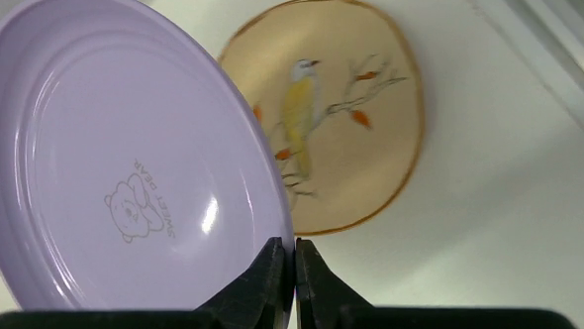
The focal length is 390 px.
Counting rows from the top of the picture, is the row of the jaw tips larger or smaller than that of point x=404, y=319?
Smaller.
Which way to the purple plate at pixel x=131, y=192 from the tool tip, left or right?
Left.
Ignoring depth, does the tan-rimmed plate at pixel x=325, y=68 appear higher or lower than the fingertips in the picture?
Higher.
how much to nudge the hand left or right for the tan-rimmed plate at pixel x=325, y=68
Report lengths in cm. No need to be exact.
Right by 3 cm.
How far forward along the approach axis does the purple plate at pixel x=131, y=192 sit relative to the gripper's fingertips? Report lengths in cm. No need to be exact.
Approx. 4 cm.
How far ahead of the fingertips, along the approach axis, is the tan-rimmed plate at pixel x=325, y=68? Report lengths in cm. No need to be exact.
Approx. 21 cm.
